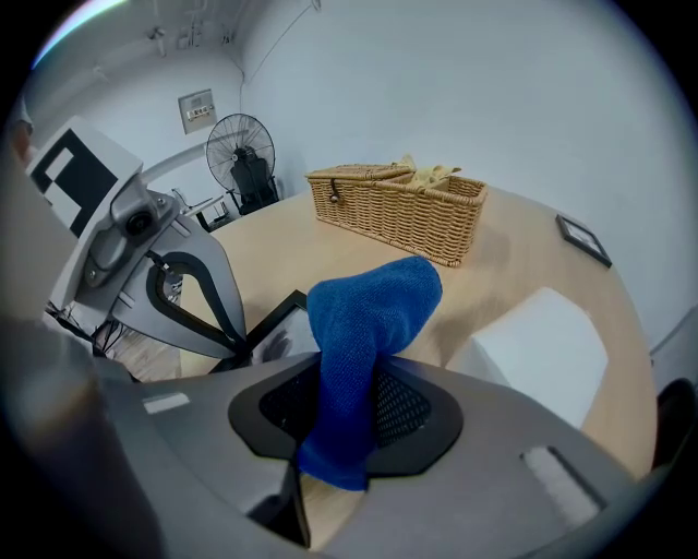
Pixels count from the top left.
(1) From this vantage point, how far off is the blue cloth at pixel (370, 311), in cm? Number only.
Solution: 9.0
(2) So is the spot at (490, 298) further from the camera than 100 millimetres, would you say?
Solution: yep
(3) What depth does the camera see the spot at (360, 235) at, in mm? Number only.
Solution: 281
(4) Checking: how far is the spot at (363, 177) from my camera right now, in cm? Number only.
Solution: 21.3
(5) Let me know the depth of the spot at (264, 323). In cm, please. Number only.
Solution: 14.9
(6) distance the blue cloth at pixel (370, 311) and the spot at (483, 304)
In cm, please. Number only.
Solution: 14.3
